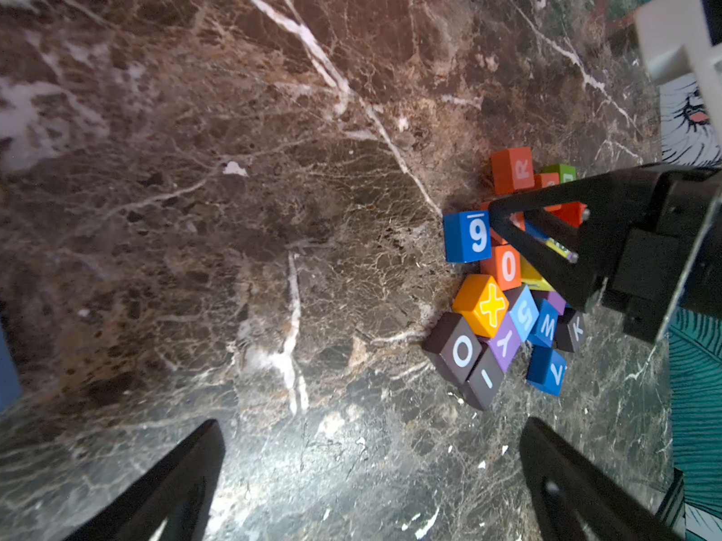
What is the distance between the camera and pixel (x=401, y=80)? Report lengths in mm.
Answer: Close to 177 mm.
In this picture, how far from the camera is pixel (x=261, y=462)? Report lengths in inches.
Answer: Maybe 5.4 in.
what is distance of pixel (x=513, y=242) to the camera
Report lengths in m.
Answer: Looks like 0.190 m.
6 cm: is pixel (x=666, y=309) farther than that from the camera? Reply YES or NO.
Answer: YES
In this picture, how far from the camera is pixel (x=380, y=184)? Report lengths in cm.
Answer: Roughly 17.0 cm.
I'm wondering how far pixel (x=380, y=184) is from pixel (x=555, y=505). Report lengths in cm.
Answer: Straight line: 14.3 cm.
